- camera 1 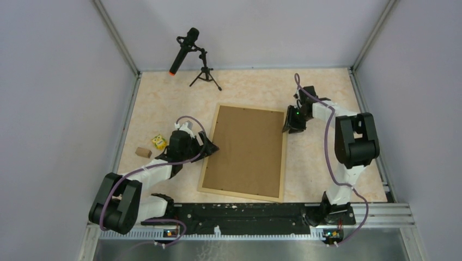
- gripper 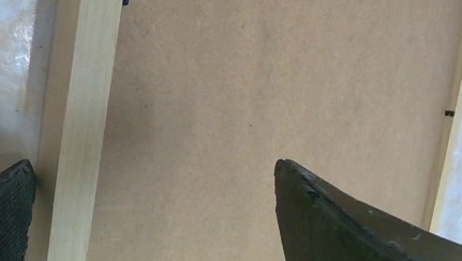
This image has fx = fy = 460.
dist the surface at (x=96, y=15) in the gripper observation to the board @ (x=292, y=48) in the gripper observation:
4.4 inches
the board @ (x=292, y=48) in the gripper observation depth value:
8.9 inches
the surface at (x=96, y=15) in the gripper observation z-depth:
5.5 inches
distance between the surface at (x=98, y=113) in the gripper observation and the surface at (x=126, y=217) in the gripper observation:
1.8 inches
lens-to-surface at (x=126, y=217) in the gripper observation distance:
6.8 inches
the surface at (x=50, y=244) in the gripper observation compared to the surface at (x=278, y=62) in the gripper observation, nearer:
The surface at (x=50, y=244) in the gripper observation
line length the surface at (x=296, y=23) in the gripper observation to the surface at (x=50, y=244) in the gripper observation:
5.8 inches
